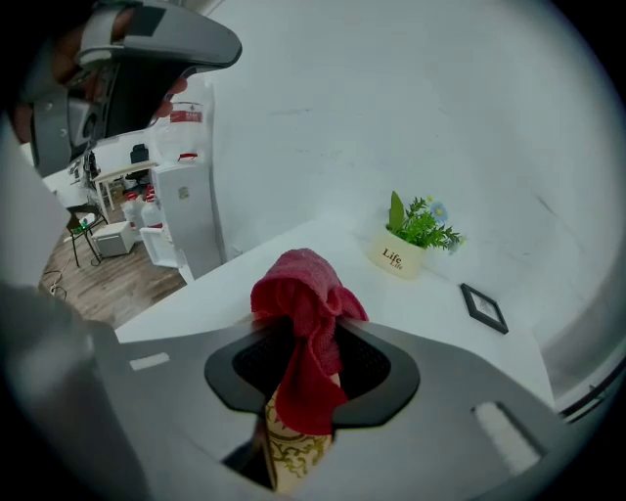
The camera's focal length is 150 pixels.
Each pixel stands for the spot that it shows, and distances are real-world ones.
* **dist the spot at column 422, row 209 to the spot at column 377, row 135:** 20.1 cm
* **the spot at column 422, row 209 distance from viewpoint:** 25.0 cm
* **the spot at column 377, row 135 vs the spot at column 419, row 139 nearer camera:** the spot at column 419, row 139
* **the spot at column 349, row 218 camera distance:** 40.6 cm
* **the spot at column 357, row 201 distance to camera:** 37.4 cm
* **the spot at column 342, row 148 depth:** 33.5 cm
